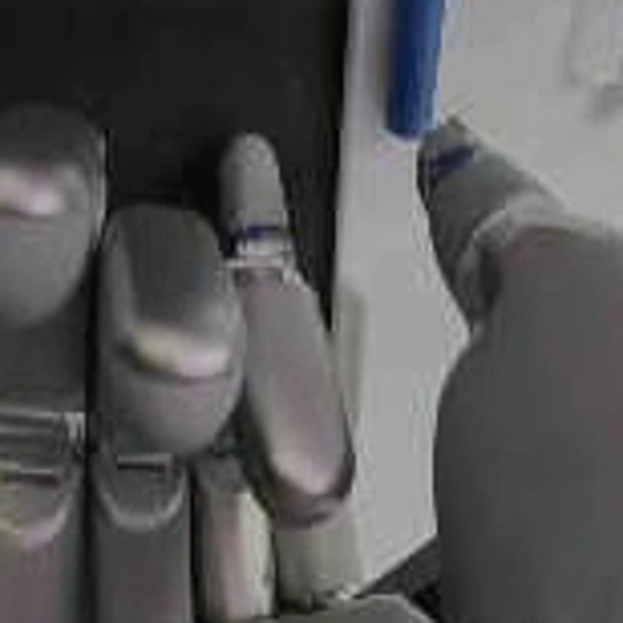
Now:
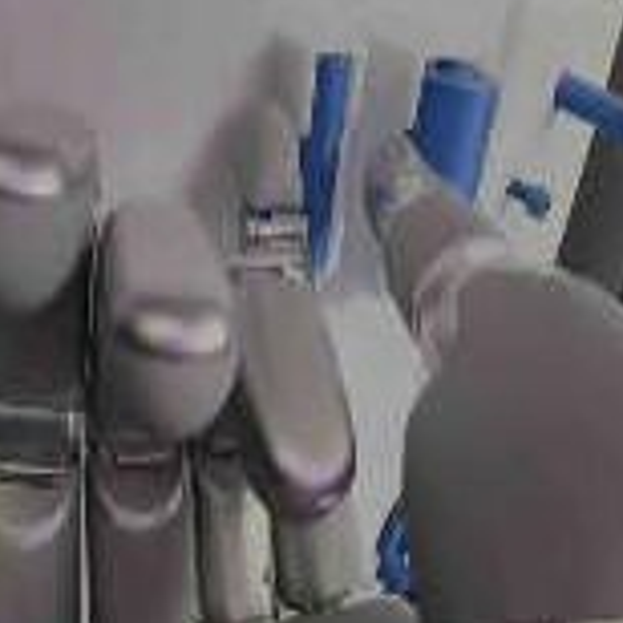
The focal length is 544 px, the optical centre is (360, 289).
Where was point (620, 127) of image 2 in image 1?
out of view
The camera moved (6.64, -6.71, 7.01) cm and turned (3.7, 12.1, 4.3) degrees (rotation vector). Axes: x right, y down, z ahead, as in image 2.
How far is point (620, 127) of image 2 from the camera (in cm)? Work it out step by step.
Match in image 1: out of view, so can't triangulate
Depth by eye: about 22.0 cm
